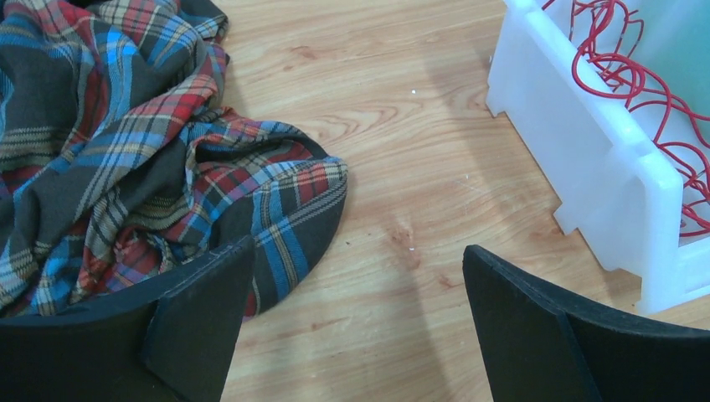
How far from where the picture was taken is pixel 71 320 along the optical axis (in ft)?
0.21

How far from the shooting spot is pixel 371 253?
0.701 ft

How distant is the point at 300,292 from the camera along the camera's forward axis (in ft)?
0.68

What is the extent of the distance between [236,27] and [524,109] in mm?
252

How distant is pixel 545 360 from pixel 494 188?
15.2cm

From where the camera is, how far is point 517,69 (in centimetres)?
20.4

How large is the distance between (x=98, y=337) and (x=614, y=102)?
185mm

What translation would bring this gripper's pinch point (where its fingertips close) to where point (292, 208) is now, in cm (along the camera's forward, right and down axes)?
(5.7, -3.8, -1.7)

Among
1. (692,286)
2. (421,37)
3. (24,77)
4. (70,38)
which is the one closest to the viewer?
(692,286)

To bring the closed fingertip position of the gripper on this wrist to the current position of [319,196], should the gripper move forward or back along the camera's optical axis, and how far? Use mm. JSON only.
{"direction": "forward", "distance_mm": 54}

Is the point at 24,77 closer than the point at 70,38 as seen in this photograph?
Yes

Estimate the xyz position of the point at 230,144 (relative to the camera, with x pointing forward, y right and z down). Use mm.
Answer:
(210, -76, -35)

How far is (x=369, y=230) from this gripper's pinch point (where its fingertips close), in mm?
71

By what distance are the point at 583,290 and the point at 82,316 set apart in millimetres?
213

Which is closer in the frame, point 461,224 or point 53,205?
point 53,205

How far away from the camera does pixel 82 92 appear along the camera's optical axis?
0.698 feet

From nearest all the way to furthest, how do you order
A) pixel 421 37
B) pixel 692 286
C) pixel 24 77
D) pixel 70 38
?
pixel 692 286
pixel 24 77
pixel 70 38
pixel 421 37

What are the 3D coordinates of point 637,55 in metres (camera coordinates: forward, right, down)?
(0.245, 0.189, -0.102)

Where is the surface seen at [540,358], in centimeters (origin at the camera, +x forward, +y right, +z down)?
(8.6, 4.3, 3.7)

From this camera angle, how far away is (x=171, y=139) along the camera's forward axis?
19.6 cm

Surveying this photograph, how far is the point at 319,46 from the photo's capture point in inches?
11.59

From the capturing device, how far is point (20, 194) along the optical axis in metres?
0.17

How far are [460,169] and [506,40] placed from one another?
0.08 meters

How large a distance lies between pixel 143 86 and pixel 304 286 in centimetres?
15.0

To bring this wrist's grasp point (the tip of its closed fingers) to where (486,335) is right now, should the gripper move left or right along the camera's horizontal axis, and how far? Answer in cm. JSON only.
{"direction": "right", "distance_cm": 4.3}

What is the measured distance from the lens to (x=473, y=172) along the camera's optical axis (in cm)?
23.0

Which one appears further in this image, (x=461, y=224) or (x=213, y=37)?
(x=213, y=37)
